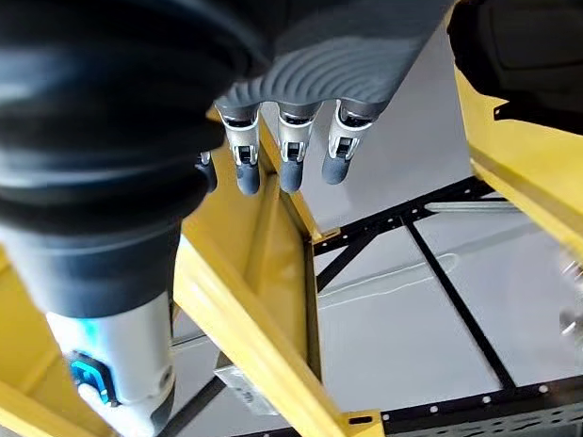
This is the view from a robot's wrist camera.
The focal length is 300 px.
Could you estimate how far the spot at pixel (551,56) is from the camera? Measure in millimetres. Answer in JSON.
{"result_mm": 190}
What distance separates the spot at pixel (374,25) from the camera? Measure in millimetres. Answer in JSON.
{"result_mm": 72}
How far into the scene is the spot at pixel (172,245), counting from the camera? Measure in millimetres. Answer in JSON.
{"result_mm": 67}
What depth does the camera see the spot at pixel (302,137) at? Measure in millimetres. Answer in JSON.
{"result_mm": 170}
